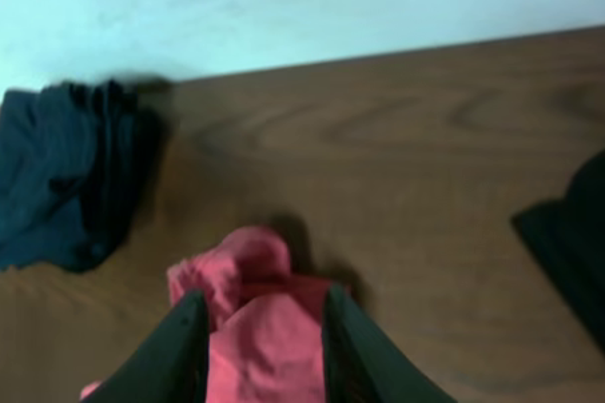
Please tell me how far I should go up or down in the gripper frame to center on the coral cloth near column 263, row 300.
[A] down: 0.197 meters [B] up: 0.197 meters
A
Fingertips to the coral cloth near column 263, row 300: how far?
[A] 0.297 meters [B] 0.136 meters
A
